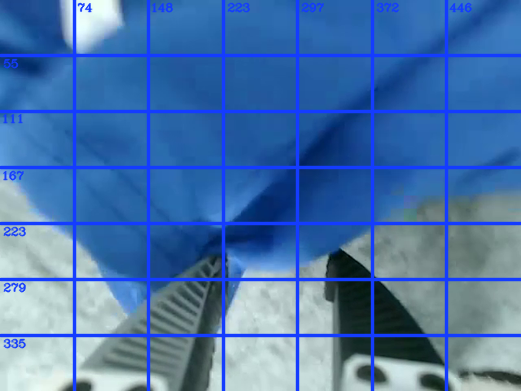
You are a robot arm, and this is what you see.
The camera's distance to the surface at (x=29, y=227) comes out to 134 mm.
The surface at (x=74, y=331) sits 163 mm from the camera.
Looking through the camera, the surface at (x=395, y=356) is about 79 mm away.
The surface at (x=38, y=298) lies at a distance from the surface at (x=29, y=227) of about 36 mm.
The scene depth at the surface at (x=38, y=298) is 151 mm.
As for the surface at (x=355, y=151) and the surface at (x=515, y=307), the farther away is the surface at (x=515, y=307).
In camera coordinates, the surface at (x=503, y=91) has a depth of 129 mm.
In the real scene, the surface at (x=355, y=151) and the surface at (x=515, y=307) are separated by 145 mm, point to point.
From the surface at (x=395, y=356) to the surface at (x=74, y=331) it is 142 mm.
